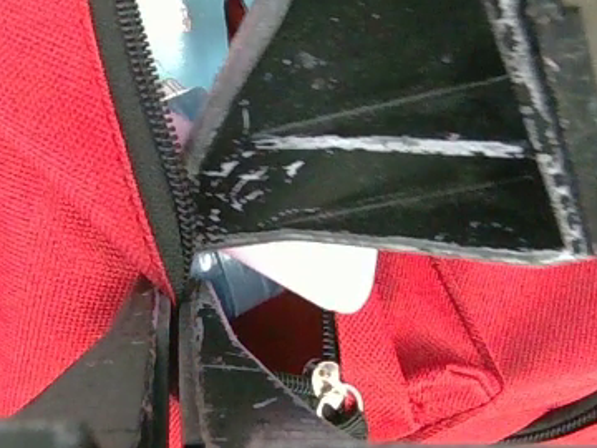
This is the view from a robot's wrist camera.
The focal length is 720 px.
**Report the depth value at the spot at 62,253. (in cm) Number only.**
15.1

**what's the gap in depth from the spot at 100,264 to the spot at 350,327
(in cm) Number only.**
2.9

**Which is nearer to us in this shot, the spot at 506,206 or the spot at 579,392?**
spot at 506,206

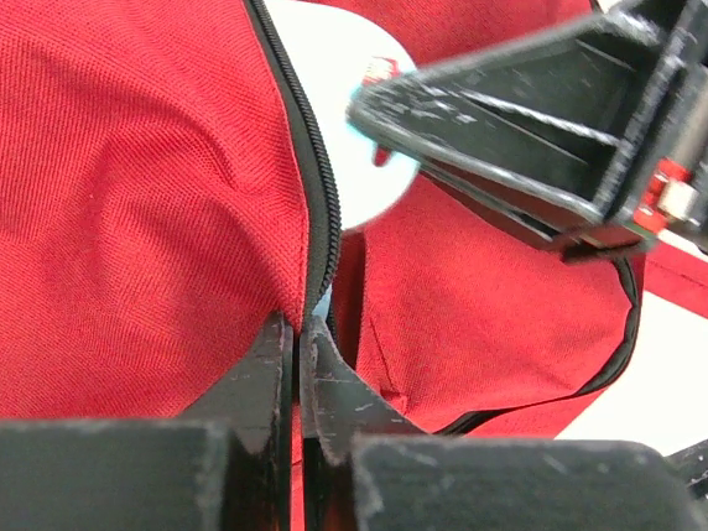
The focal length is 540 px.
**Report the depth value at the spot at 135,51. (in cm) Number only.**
14.4

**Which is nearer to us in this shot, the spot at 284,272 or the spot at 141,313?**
spot at 284,272

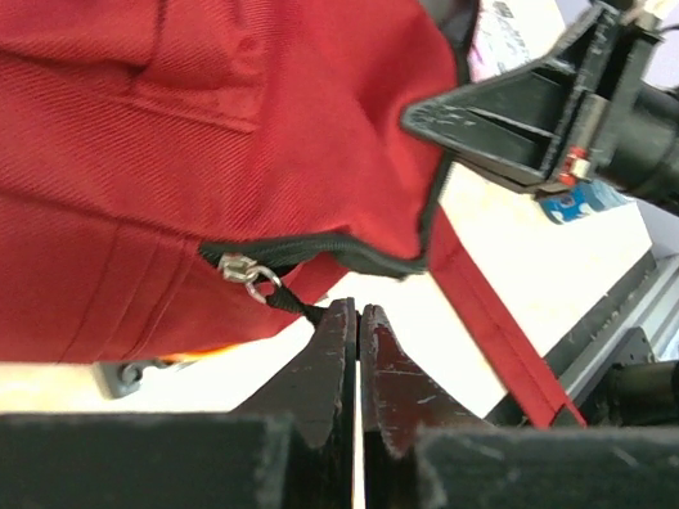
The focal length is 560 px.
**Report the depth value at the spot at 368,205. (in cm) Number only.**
23.5

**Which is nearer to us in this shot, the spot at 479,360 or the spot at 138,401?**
spot at 138,401

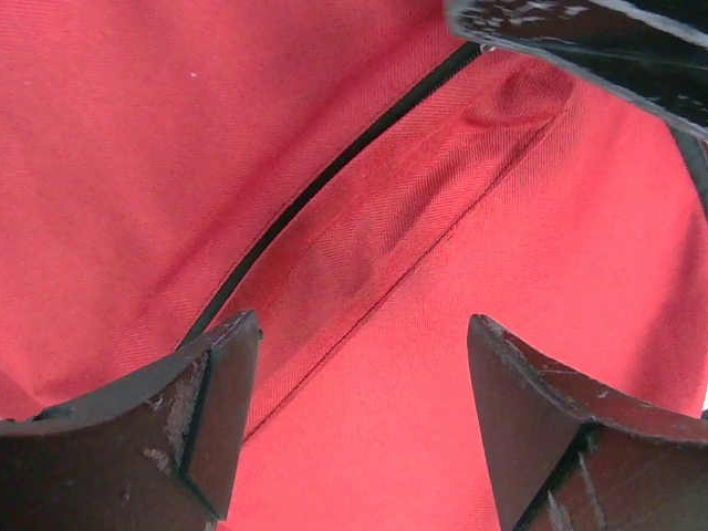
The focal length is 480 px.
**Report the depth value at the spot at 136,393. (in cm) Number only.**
8.6

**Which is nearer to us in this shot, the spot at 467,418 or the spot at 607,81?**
spot at 607,81

